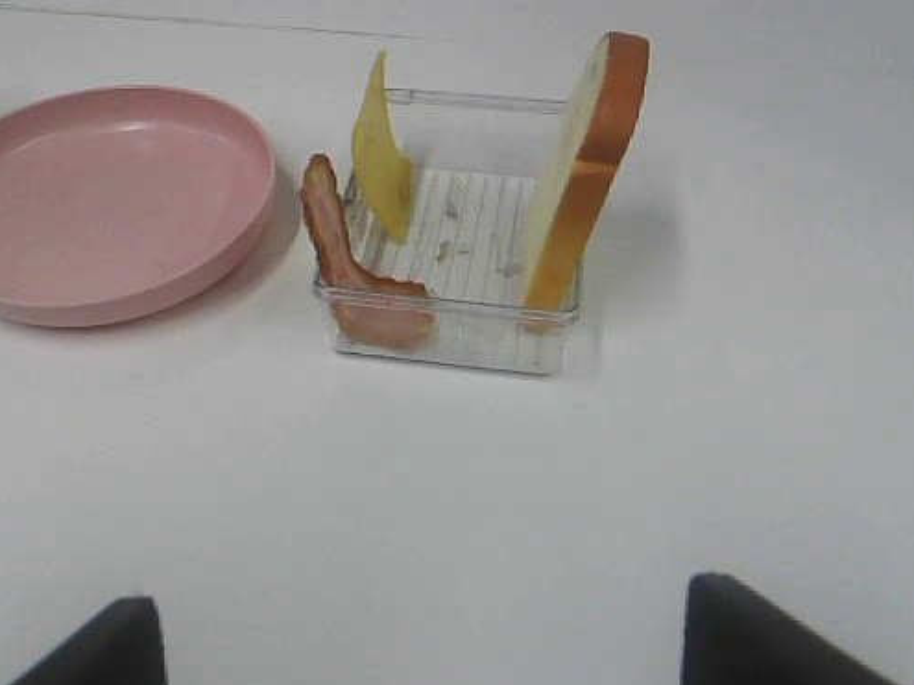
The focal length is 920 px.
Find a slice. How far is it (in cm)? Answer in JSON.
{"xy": [601, 119], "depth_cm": 41.1}
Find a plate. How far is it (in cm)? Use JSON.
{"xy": [91, 207], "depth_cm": 56.1}
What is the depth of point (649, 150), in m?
0.604
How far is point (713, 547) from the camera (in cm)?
41.0
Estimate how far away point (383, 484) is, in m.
0.434
